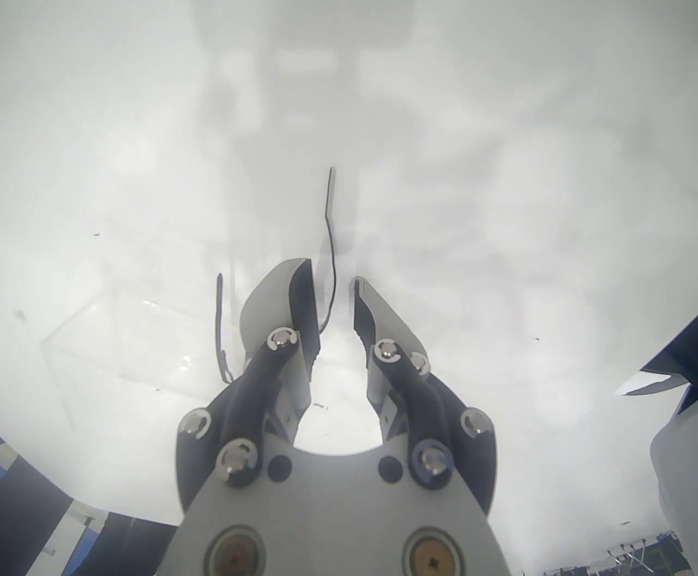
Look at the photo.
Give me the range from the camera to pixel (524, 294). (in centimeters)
12.4

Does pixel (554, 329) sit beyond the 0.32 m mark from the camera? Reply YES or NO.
NO

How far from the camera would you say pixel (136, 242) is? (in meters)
0.118

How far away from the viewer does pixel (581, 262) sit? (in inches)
4.5

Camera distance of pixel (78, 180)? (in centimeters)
10.2

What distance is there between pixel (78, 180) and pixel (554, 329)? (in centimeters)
24.0

